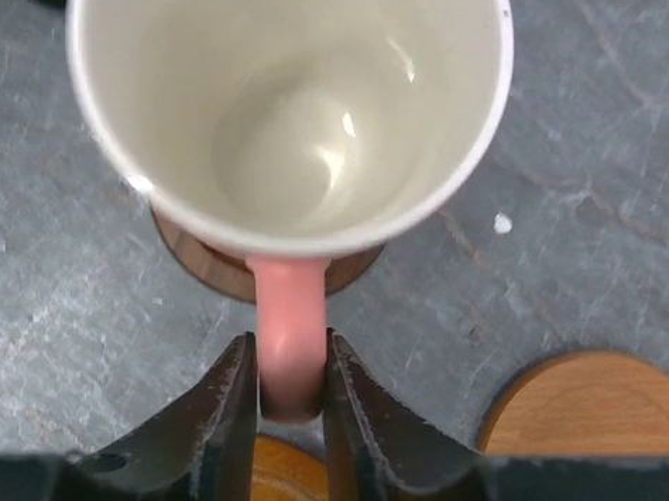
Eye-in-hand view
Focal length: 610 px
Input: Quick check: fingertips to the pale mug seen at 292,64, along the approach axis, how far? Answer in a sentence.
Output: Only counting the approach direction, the pale mug seen at 292,64 is forward of the fingertip plane by 50 millimetres.
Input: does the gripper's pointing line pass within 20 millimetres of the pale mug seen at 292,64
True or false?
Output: false
